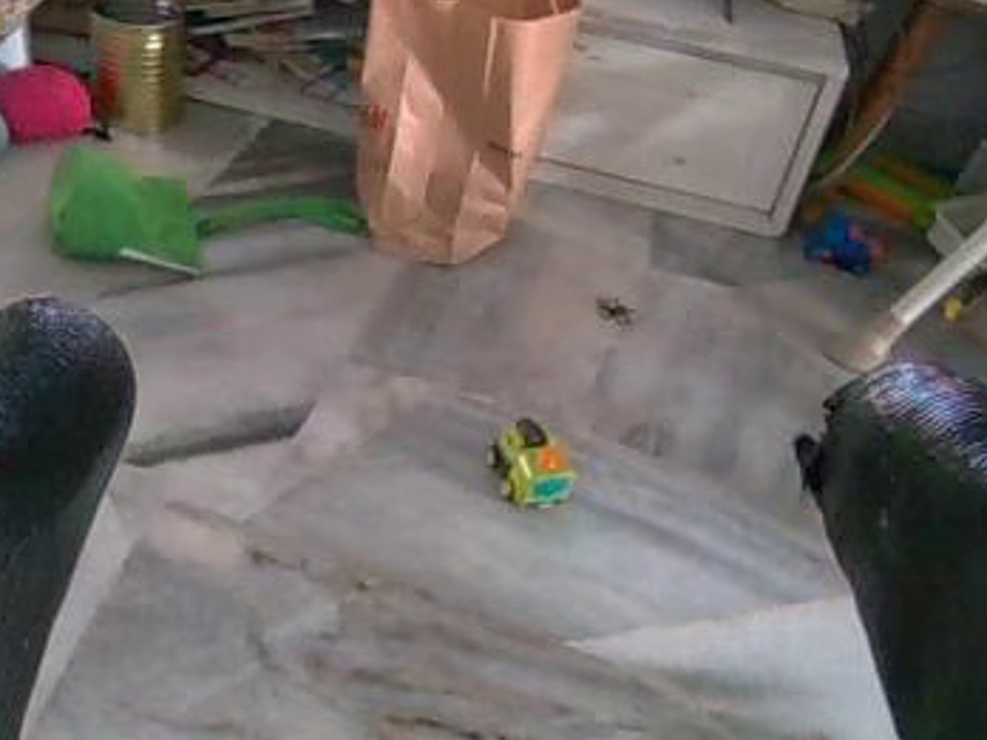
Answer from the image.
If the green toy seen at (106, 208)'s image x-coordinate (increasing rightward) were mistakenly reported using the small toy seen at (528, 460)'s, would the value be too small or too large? too large
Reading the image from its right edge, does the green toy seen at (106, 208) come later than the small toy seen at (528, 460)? yes
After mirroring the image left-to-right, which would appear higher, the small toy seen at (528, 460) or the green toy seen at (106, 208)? the green toy
